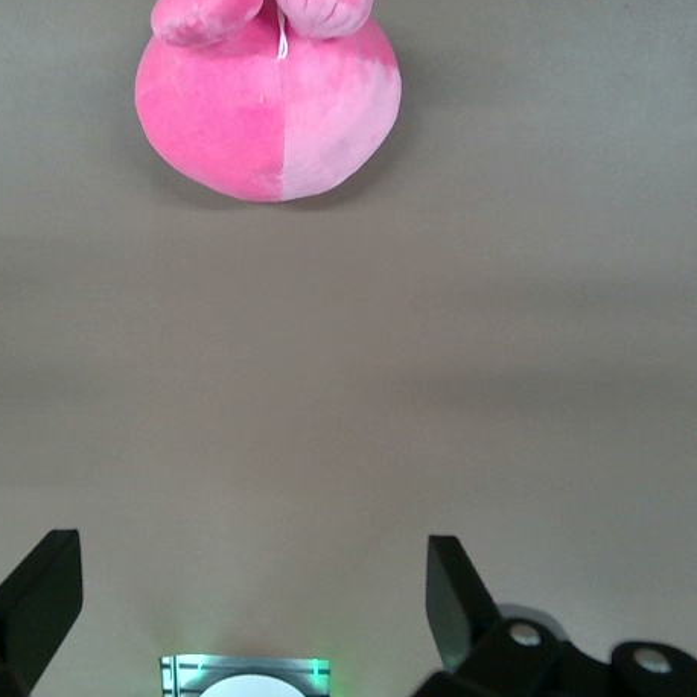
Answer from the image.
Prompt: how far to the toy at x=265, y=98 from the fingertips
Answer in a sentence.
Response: I'd put it at 29.9 centimeters.

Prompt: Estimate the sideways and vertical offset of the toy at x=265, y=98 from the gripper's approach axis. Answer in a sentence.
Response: It's 0.8 centimeters to the left and 18.5 centimeters up.

